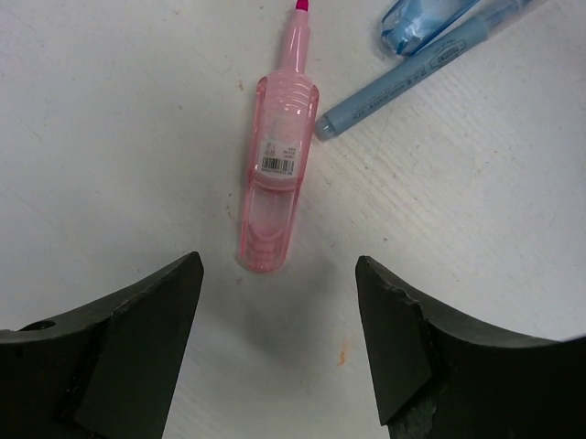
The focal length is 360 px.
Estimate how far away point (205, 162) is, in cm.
16.4
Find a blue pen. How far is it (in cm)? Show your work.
Position in the image: (504, 13)
Edge pixels: (420, 50), (434, 71)
Size in the image = √((434 − 420)² + (71 − 50)²) = 25 px
Actual size ≈ 1.1 cm
Distance = focal length × actual size / size in the image = 360 × 1.1 / 25 = 15.8 cm
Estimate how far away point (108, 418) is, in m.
0.077
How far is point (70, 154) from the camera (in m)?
0.162
